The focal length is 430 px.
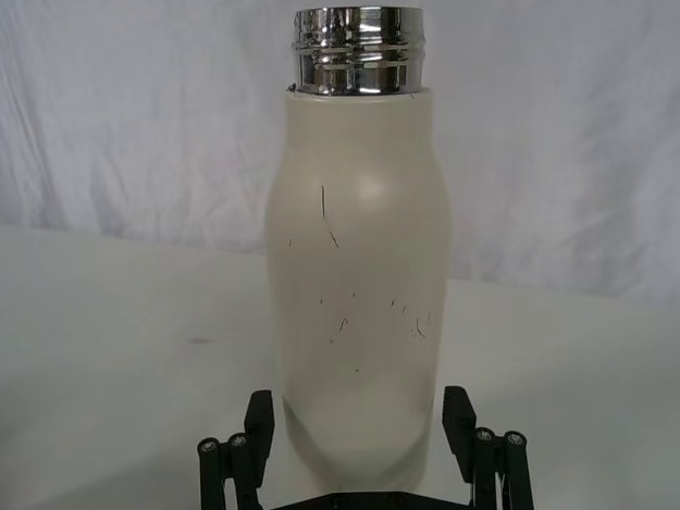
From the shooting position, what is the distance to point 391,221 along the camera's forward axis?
0.410 ft

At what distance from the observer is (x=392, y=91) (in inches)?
4.82

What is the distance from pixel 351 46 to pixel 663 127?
1.321 feet

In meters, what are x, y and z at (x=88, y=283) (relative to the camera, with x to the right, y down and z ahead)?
(-0.265, 0.030, 0.449)

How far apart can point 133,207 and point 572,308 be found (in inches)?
21.86

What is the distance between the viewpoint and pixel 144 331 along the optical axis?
1.217 feet

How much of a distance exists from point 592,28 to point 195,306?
0.434m

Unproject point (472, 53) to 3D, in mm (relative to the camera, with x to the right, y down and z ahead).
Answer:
(124, -189, 402)

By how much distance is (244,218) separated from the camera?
1.805 ft

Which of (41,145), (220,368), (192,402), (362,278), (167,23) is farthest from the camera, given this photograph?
(41,145)

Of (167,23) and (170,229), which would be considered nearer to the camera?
(167,23)

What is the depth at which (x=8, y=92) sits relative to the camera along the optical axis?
0.575 m

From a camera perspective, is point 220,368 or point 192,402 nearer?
point 192,402

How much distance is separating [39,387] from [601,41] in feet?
1.752

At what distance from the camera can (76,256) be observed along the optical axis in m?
0.505

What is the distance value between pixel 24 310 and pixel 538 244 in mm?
524

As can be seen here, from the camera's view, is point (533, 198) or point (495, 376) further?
point (533, 198)

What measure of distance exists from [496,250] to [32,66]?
2.032 feet

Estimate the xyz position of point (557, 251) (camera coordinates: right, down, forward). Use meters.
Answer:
(0.238, -0.004, 0.465)

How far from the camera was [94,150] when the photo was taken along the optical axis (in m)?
0.575

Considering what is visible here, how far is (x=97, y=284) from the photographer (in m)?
0.446

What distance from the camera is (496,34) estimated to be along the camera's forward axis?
0.391 meters

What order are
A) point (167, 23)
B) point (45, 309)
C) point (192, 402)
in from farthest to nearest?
1. point (167, 23)
2. point (45, 309)
3. point (192, 402)
